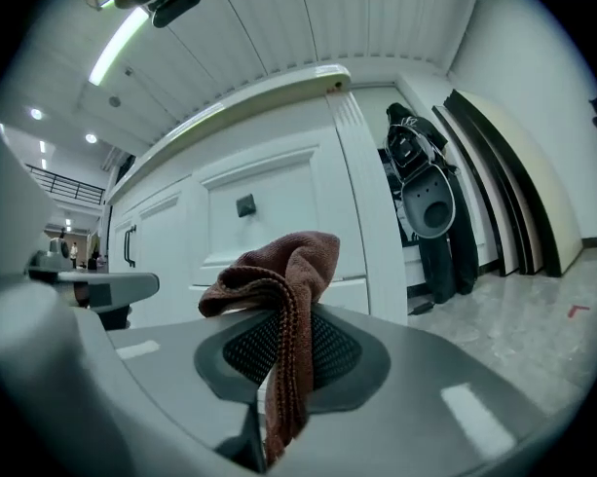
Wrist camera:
**Say the depth of the surface at column 260, row 278.
(1) 8.5 centimetres
(2) 4.0 centimetres**
1

**The surface at column 299, row 158 — depth?
(1) 30.4 centimetres
(2) 20.4 centimetres
(3) 13.7 centimetres
(4) 9.2 centimetres**
2

**Which is closer to the camera if you compare the surface at column 346, row 160 and the surface at column 262, row 186?
(1) the surface at column 262, row 186
(2) the surface at column 346, row 160**
2

**If you measured straight from the surface at column 192, row 135 to the surface at column 260, row 228 with a ruler, what would you get?
(1) 29.0 centimetres
(2) 14.5 centimetres
(3) 57.7 centimetres**
1

